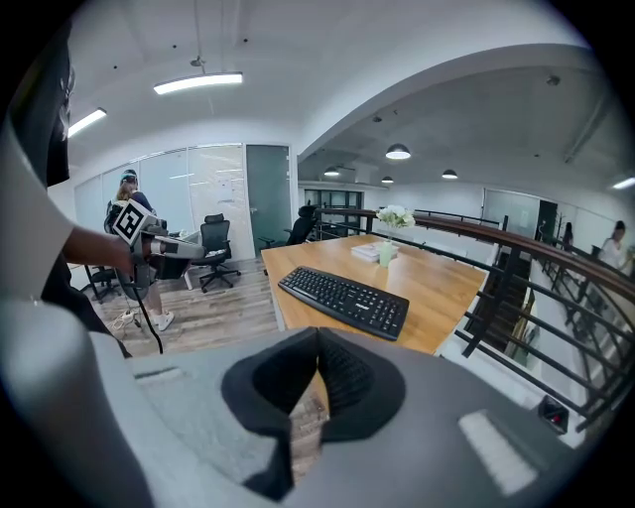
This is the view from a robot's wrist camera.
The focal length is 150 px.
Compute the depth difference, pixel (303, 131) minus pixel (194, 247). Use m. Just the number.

2.36

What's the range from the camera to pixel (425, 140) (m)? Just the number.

3.31

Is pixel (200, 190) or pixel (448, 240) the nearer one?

pixel (200, 190)

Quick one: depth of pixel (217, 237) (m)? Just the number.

2.20

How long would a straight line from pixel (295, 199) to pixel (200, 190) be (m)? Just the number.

1.94

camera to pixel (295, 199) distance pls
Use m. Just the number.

3.16

